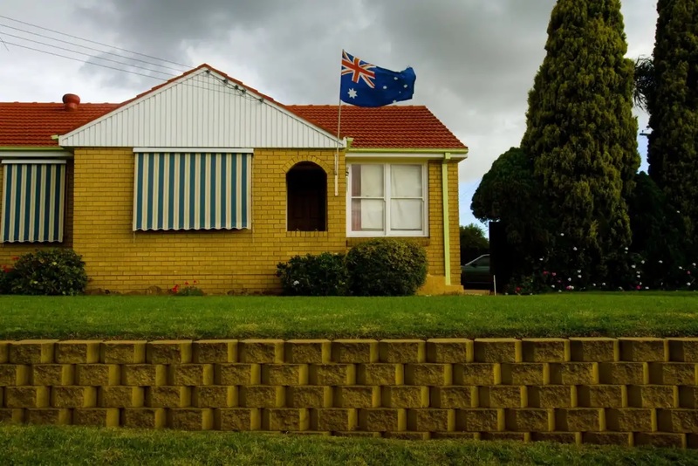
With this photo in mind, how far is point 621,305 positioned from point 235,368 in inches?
186

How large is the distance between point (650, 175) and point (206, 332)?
528 inches

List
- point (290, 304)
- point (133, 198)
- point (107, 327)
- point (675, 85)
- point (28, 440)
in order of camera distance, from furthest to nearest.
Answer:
point (675, 85) → point (133, 198) → point (290, 304) → point (107, 327) → point (28, 440)

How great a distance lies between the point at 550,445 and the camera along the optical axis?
170 inches

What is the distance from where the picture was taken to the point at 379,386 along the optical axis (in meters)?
4.54

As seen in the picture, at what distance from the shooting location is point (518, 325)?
16.7 feet

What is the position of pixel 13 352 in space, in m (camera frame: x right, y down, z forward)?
(-2.73, 0.97, 4.61)

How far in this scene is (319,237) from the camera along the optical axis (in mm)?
11812

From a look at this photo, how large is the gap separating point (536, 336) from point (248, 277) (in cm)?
763

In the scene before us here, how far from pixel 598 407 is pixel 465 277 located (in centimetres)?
1371

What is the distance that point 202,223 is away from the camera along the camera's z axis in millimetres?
11445

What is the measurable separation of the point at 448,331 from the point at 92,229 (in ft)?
28.9

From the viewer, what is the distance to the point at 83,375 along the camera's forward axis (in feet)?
14.9

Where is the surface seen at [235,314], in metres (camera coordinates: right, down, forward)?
(-1.21, 0.87, 6.05)

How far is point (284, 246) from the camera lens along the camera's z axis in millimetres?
11727

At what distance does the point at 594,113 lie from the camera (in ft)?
43.1

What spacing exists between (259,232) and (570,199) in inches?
279

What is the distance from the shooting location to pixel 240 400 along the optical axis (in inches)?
179

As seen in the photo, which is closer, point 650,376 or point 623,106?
point 650,376

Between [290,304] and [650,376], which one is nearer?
[650,376]

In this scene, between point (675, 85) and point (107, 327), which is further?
point (675, 85)

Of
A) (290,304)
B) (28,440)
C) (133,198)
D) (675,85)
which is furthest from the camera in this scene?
(675,85)

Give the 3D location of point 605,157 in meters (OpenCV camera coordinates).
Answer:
(5.90, -1.74, 13.08)
